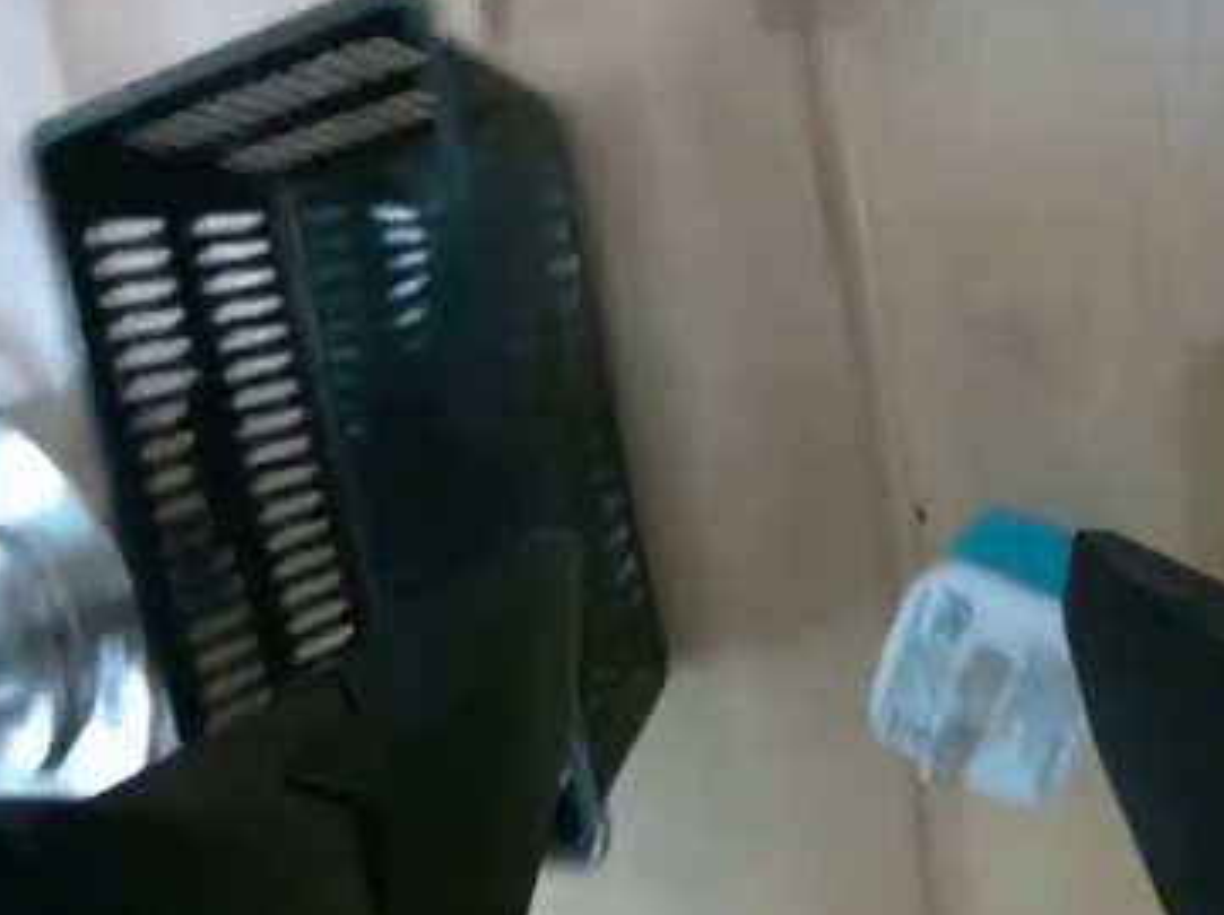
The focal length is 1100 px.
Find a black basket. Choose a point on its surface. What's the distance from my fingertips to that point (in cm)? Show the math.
Where the fingertips would meet: pixel (830, 578), depth: about 11.0 cm
Black basket: pixel (306, 194), depth: about 26.3 cm
Forward = object depth - fingertip depth = 26.3 - 11.0 = 15.3 cm
Right of the fingertips: about -11.1 cm
Down from the fingertips: about -6.5 cm
Straight-line distance = sqrt(forward^2 + right^2 + down^2) = sqrt(15.3^2 + (-11.1)^2 + (-6.5)^2) = 20.0 cm
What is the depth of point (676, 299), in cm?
22.8
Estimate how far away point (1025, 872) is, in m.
0.214
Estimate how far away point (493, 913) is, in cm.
7.9
